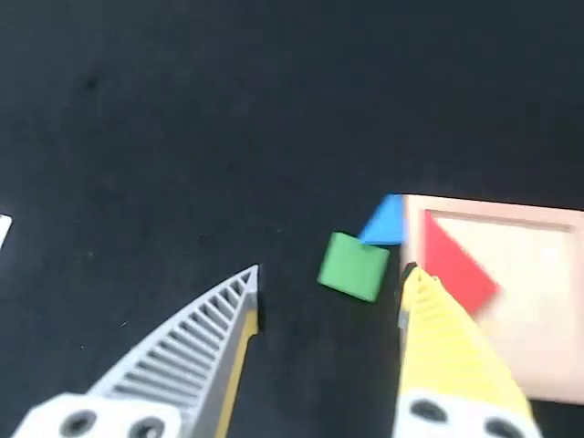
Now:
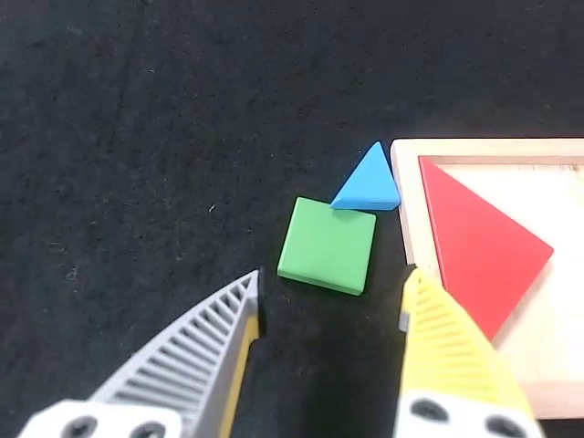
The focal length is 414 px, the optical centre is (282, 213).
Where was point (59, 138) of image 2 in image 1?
[179, 175]
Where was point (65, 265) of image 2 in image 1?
[189, 269]
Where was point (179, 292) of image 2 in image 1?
hidden
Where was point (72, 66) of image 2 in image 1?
[184, 114]
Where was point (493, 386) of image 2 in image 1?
on the gripper
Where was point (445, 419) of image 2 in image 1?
on the gripper
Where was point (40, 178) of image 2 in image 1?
[169, 205]
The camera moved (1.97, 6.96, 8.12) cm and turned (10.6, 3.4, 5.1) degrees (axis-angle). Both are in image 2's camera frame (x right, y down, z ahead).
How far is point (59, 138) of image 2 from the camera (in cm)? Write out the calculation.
Same point in image 1: (179, 175)
Lens distortion: small
Without the rotation = (179, 175) rotated by (-10.6, -3.4, -5.1) degrees = (153, 262)
Shift in y = 262 - 138 = 124 px
Pixels from centre = 262 - 213 = 49 px
Depth = (focal length × move down - pixels from centre × move ahead) / shift = (414 × 6.96 - 49 × 8.12) / 124 = (2881.44 - 397.88) / 124 = 2483.56 / 124 = 20.0 cm
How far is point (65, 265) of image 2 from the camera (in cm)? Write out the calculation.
Same point in image 1: (189, 269)
Lens distortion: small
Without the rotation = (189, 269) rotated by (-10.6, -3.4, -5.1) degrees = (167, 361)
Shift in x = 167 - 65 = 102 px
Pixels from centre = 167 - 282 = -115 px
Depth = (focal length × move right - pixels from centre × move ahead) / shift = (414 × 1.97 - (-115) × 8.12) / 102 = (815.58 - (-933.8)) / 102 = 1749.38 / 102 = 17.2 cm
